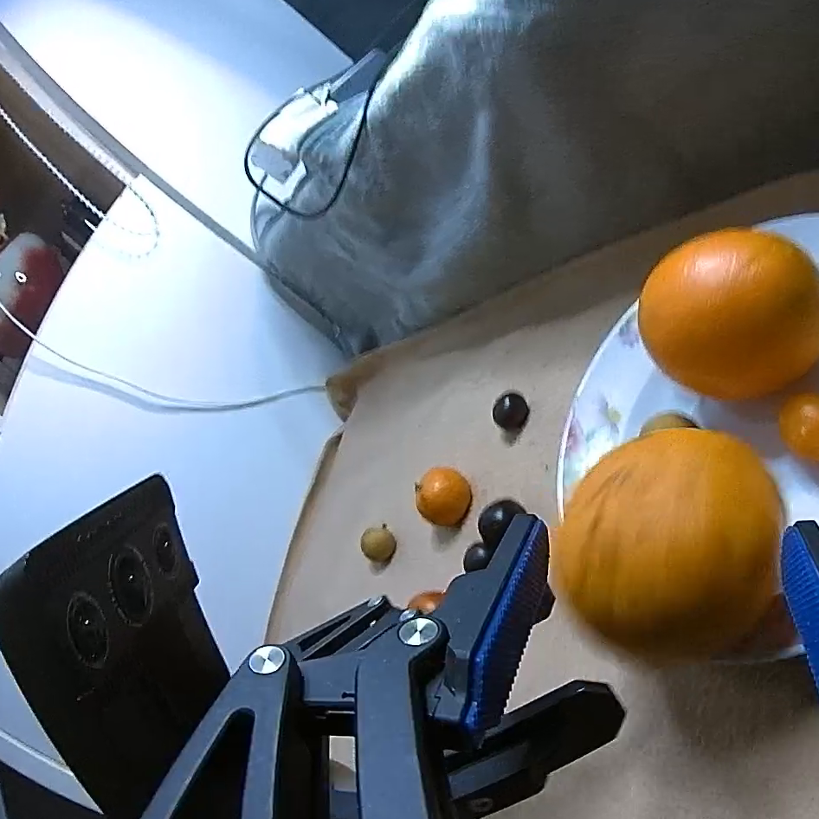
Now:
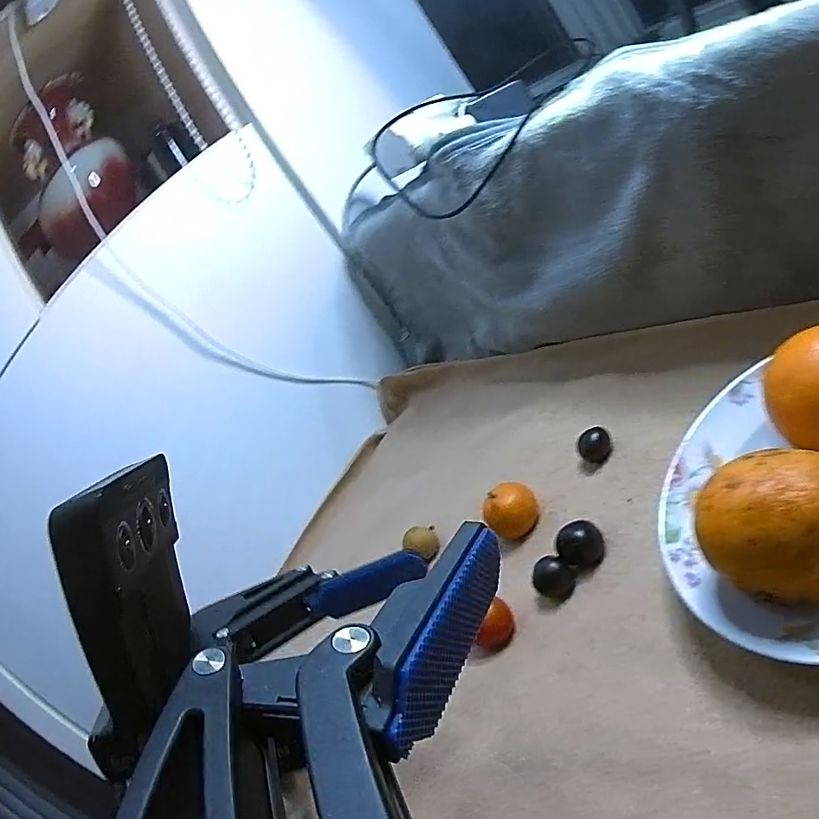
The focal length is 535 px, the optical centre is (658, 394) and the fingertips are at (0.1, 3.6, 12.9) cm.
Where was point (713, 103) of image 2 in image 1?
[532, 22]
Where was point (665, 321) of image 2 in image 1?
[564, 260]
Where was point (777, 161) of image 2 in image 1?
[621, 65]
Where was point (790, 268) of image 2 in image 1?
[674, 176]
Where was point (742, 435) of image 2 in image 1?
[638, 382]
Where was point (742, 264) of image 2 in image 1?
[620, 184]
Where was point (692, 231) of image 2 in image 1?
[553, 162]
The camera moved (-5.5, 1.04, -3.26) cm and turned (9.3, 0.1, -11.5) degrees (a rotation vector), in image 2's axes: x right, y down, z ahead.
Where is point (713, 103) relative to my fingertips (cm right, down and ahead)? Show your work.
Same point in image 1: (532, 22)
Lens distortion: too large to triangulate
Estimated depth ≈ 25.2 cm
Right of the camera ≈ 2.9 cm
Down from the camera ≈ -15.4 cm
From the fingertips = (right, down, depth) − fingertips = (2.9, -15.4, 25.2) − (0.1, 3.6, 12.9) = (2.8, -19.0, 12.3) cm
Would closing now pinch that exact spot? no
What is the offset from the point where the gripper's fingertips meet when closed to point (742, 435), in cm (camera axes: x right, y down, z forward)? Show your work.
Same point in image 1: (638, 382)
Lens distortion: small
Corrected for the turn = (638, 382) rotated by (-9.3, -0.1, 11.5) degrees = (631, 465)
Parallax in x = 631 − 742 = -111 px
Pixels from centre = 631 − 658 = -27 px
Depth = (focal length × move right − pixels from centre × move ahead) / parallax = (535 × (-5.5) − (-27) × (-3.26)) / (-111) = (-2942.5 − 88.02) / (-111) = -3030.52 / (-111) = 27.3 cm
Right of the camera = (x − centre x) × depth / focal length = (742 − 658) × 27.3 / 535 = 4.3 cm
Down from the camera = (y − centre y) × depth / focal length = (435 − 394) × 27.3 / 535 = 2.1 cm
From the fingertips = (right, down, depth) − fingertips = (4.3, 2.1, 27.3) − (0.1, 3.6, 12.9) = (4.2, -1.5, 14.4) cm
Would closing now pinch that exact spot? no
